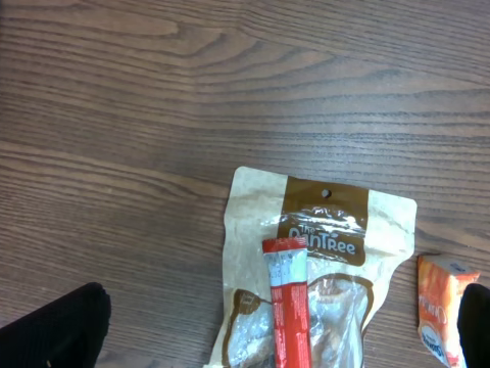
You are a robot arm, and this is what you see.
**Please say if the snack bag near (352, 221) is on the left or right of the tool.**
right

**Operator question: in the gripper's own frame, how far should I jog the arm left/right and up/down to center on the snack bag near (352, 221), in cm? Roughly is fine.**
6 cm to the right and 7 cm down

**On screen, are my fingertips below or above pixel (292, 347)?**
above

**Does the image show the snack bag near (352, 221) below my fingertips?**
no

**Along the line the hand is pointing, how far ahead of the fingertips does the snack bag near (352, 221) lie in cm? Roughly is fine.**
15 cm

